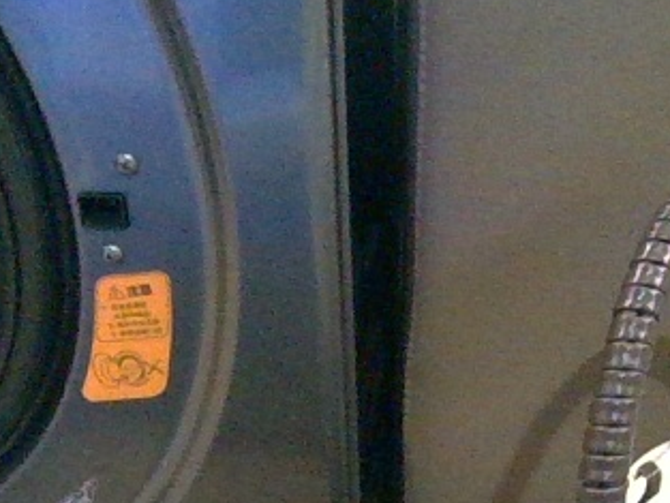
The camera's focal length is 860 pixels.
Question: Distance of the spot at pixel (439, 225) from the lens?
Answer: ~34.0 cm

Question: Using depth, how far is the spot at pixel (439, 225) from the spot at pixel (245, 227)?
Answer: ~7.8 cm

Question: Find the depth of the spot at pixel (527, 313).
Answer: ~34.9 cm

Question: From the camera, how far is the spot at pixel (245, 227)?
Answer: ~31.6 cm

Question: Next: the spot at pixel (322, 429) or the spot at pixel (257, 37), which is closer to the camera?
Answer: the spot at pixel (257, 37)

Question: Checking: how far is the spot at pixel (536, 183) from my camera right now?
Answer: ~32.4 cm

